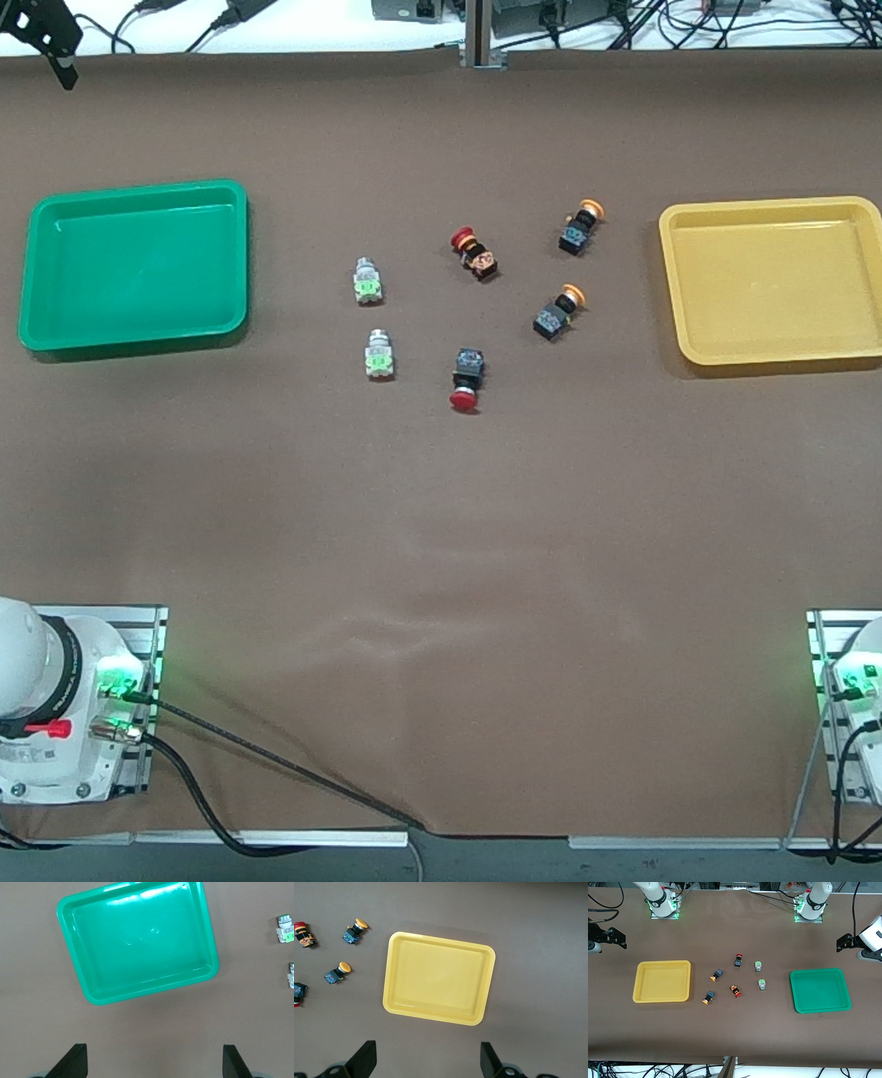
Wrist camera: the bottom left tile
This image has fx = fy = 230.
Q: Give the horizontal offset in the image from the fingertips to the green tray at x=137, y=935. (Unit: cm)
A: left by 7.0 cm
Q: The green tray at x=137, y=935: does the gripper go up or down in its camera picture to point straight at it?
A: up
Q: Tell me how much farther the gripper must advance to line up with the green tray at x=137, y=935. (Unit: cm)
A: 39.9 cm
